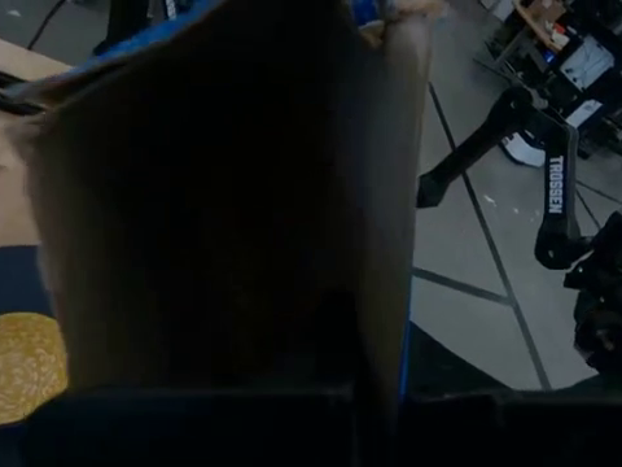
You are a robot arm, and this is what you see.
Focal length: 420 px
### What is the depth value of the spot at 508,363?
2.2m.

### Of the two, the spot at 312,344 and the spot at 445,340, which one is farther back?
The spot at 445,340.

### distance from camera to the spot at 477,201?
3.2m.

### What depth would a depth sensor at the camera report for the spot at 524,352?
2.3m.

